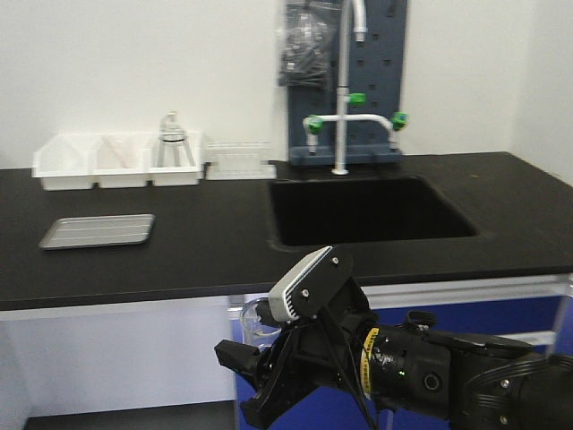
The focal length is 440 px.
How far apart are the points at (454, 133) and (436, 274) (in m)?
0.845
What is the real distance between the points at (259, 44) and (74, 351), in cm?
113.6
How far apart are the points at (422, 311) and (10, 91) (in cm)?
137.9
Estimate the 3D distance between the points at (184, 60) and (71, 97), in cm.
38.9
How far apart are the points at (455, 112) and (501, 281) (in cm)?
79.2
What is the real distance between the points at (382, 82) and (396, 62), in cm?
7.8
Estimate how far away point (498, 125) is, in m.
1.642
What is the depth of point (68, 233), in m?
1.110
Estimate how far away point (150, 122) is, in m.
1.489
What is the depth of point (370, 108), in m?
1.522
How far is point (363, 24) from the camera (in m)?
1.413
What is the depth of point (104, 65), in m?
1.407
